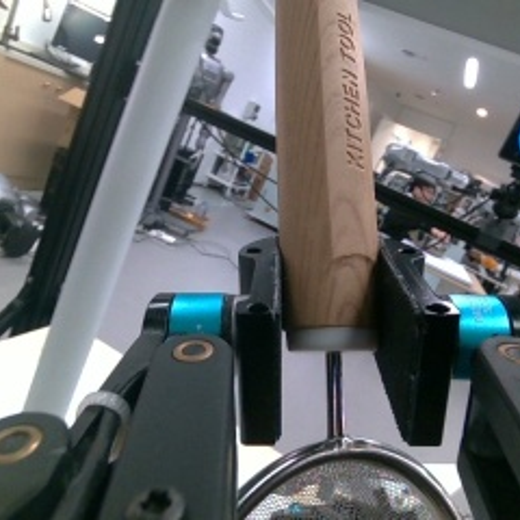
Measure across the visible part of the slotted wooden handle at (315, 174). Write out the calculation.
True span: about 2.2 cm
Opposite edges: (280, 176), (371, 173)
Apparent span = sqrt((371 - 280)^2 + (176 - 173)^2) = 91 px
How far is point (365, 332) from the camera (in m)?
0.10
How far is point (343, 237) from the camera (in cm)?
10.2
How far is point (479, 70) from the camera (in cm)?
510.9
